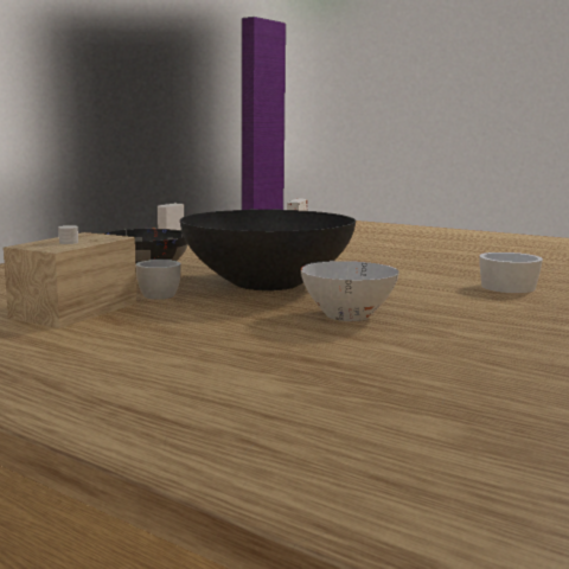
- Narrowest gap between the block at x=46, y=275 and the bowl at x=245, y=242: 76 millimetres
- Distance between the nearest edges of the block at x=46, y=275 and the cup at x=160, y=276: 17 millimetres
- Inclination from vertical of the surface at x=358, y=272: 19°
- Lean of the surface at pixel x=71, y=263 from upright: 0°
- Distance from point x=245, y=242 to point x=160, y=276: 106 millimetres
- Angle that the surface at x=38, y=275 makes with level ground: 90°
